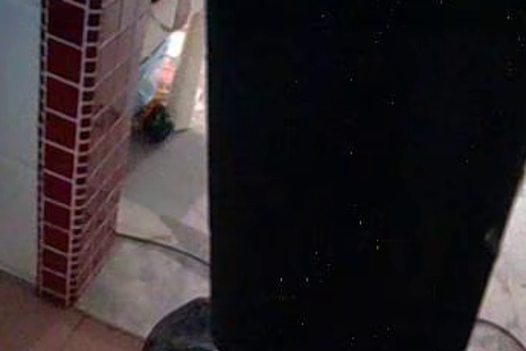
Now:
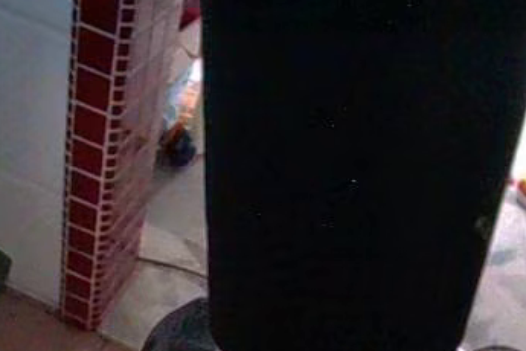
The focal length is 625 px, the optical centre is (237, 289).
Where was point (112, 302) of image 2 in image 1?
[89, 277]
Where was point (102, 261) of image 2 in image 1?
[79, 236]
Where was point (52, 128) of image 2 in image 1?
[24, 101]
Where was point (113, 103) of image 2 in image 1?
[85, 74]
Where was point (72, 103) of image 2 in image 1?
[43, 74]
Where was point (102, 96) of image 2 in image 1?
[74, 68]
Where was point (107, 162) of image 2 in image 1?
[80, 135]
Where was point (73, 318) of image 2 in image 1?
[51, 293]
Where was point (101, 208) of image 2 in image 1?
[76, 182]
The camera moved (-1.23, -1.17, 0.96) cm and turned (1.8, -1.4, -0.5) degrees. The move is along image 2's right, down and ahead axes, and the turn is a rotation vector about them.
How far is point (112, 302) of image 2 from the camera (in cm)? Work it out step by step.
Match in image 1: (89, 277)
Lens distortion: small
With the camera's turn undone = (89, 277) rotated by (-1.8, 1.4, 0.5) degrees = (105, 295)
Shift in x = 105 − 112 = -7 px, too small to triangulate
Depth by eye ≈ 108.4 cm
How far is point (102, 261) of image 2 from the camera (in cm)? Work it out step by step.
Match in image 1: (79, 236)
Lens distortion: small
With the camera's turn undone = (79, 236) rotated by (-1.8, 1.4, 0.5) degrees = (96, 255)
Shift in x = 96 − 102 = -6 px, too small to triangulate
Depth by eye ≈ 94.6 cm
